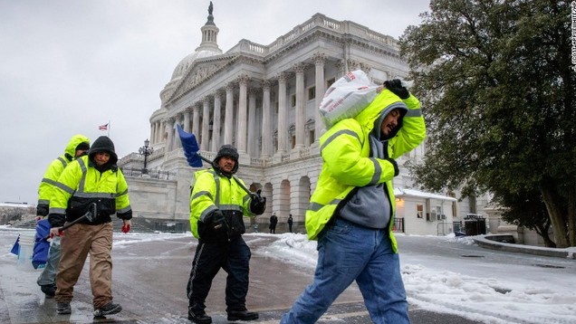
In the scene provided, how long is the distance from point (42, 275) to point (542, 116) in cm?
1472

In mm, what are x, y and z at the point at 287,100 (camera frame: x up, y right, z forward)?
(6165, -45, 46406)

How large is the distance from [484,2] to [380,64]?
77.9 feet

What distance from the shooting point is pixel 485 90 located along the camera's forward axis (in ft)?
51.7

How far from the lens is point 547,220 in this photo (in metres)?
20.6

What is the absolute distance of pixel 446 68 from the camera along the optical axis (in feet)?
57.6

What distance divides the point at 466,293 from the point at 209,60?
48.4 m

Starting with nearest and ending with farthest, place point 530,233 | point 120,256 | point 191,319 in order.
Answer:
1. point 191,319
2. point 120,256
3. point 530,233

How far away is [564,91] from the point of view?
48.5 ft

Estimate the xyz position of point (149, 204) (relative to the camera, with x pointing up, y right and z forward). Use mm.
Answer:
(-3333, -10933, 36990)

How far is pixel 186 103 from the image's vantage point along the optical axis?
2293 inches

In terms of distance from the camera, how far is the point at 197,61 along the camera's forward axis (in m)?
54.6

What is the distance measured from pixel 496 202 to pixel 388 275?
73.8 feet

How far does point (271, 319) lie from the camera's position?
529 cm

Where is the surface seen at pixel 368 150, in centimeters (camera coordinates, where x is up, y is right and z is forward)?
(8, 60, 347)

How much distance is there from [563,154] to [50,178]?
1418 centimetres

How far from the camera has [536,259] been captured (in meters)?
13.6

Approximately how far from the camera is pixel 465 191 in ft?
65.0

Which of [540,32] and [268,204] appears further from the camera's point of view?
[268,204]

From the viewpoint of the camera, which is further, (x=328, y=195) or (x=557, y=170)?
(x=557, y=170)

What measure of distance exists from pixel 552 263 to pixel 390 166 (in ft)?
36.9

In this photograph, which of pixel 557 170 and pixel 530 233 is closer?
pixel 557 170

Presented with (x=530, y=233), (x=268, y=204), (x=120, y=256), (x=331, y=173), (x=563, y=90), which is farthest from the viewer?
(x=268, y=204)
